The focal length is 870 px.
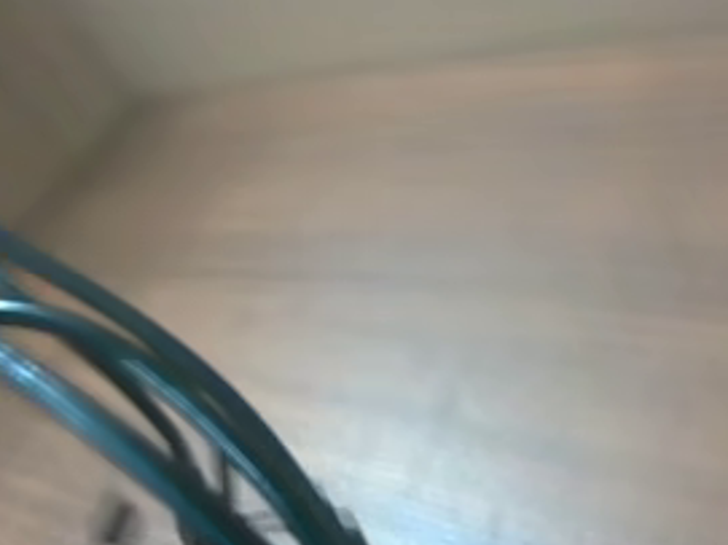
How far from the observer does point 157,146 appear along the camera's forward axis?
3.124 feet

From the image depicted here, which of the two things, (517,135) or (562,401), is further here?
(517,135)

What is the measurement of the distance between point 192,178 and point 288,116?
0.112m

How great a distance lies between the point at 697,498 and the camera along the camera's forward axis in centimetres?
38.9

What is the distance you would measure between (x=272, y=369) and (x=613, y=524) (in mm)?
274

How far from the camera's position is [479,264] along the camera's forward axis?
57.2cm

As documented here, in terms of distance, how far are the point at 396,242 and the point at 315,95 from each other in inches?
10.83

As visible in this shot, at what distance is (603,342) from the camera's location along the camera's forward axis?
0.478 m

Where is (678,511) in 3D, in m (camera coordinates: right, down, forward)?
(0.144, 0.110, 0.389)

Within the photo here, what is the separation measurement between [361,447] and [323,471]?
2.7 centimetres

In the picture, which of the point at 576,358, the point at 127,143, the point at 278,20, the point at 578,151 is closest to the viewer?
the point at 576,358

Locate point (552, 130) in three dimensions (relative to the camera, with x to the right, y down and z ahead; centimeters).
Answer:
(13.6, -10.2, 63.2)

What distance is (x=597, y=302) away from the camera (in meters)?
0.500

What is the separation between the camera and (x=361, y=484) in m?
0.490

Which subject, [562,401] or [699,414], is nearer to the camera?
[699,414]

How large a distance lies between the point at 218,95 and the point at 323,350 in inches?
18.39

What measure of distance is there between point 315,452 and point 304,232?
0.726 ft

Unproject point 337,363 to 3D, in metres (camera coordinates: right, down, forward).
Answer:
(-0.017, 0.061, 0.571)

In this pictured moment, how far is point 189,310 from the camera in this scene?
0.699m

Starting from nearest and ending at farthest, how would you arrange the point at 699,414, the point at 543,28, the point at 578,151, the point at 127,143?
the point at 699,414
the point at 578,151
the point at 543,28
the point at 127,143

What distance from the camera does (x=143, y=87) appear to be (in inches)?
41.01

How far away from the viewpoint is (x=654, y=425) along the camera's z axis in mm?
425

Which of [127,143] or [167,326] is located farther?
[127,143]
